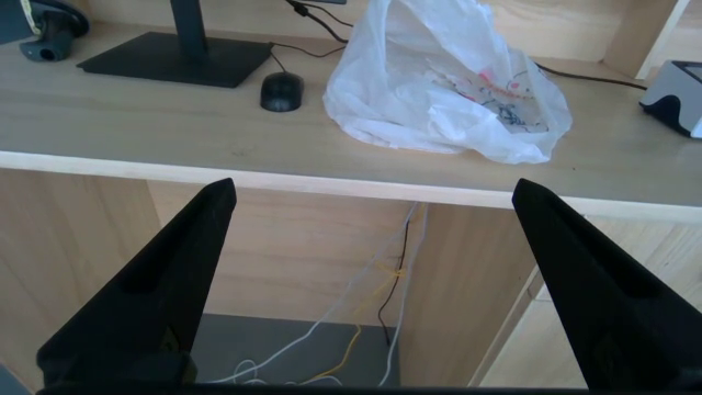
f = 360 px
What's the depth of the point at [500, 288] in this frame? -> I'd estimate 50.8 centimeters.
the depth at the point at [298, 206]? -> The point at [298, 206] sits about 97.5 centimeters away.
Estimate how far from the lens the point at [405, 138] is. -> The point at [405, 138] sits about 37.3 centimeters away.
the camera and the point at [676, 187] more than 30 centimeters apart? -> Yep
